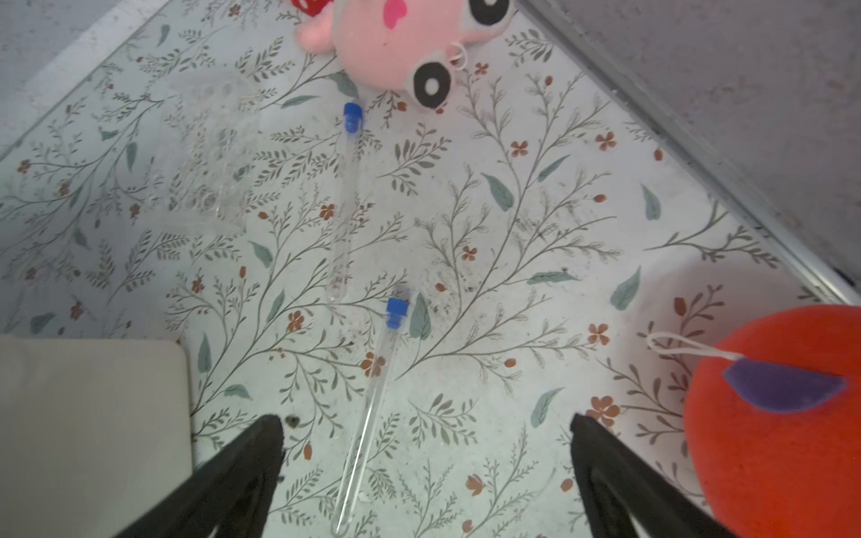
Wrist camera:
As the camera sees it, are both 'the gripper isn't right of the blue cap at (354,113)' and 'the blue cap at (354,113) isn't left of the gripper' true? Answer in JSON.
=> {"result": "no"}
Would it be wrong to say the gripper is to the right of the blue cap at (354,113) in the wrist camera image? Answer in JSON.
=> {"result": "no"}
